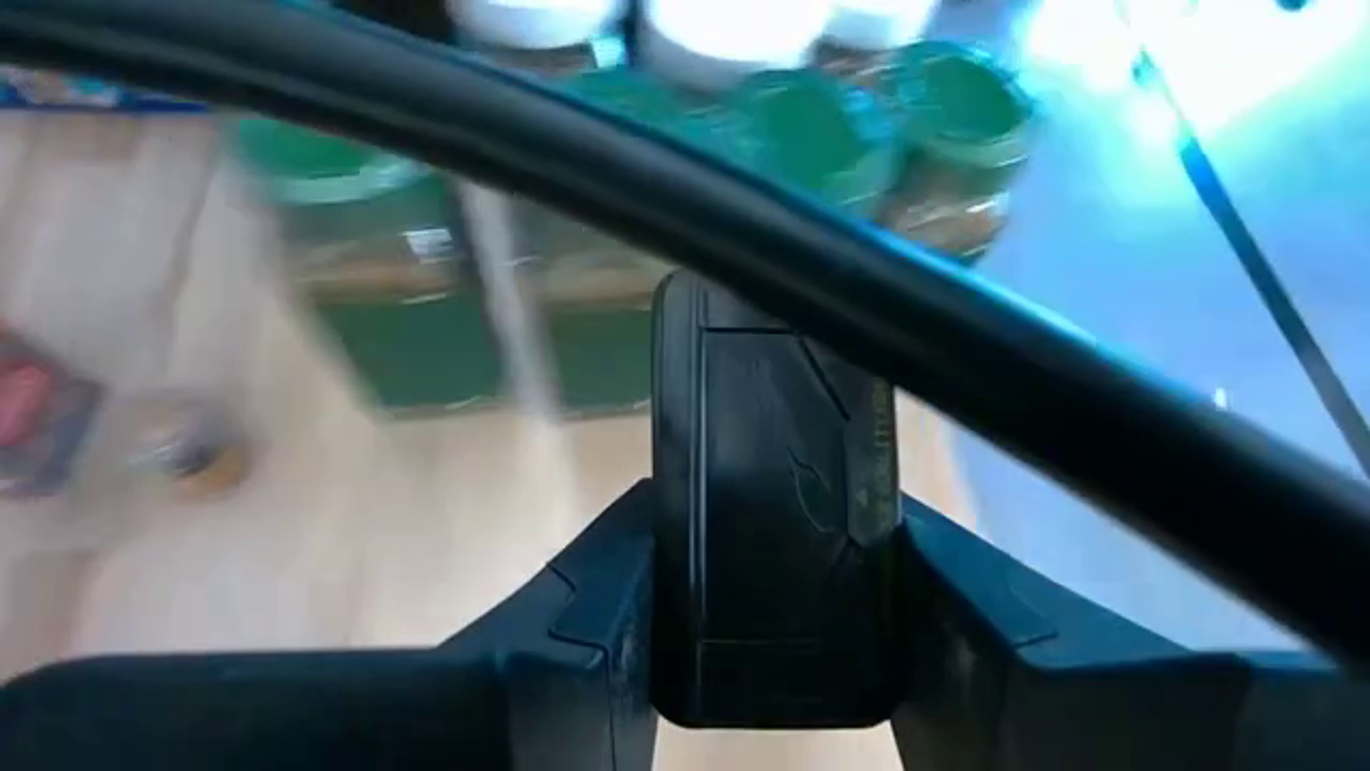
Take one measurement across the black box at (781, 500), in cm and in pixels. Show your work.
Real size ≈ 2.9 cm
Endpoints: (656, 500), (900, 500)
Size in the image = 900 - 656 = 244 px
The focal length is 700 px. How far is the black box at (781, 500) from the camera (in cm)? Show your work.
Distance = focal length · real size / size in the image = 700 · 2.9 / 244 = 8.3 cm
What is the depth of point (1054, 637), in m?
0.06
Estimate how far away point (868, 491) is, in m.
0.08
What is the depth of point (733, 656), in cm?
7.9
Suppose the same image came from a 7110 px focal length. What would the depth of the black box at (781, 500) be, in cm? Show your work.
Distance = focal length · real size / size in the image = 7110 · 2.9 / 244 = 84.5 cm
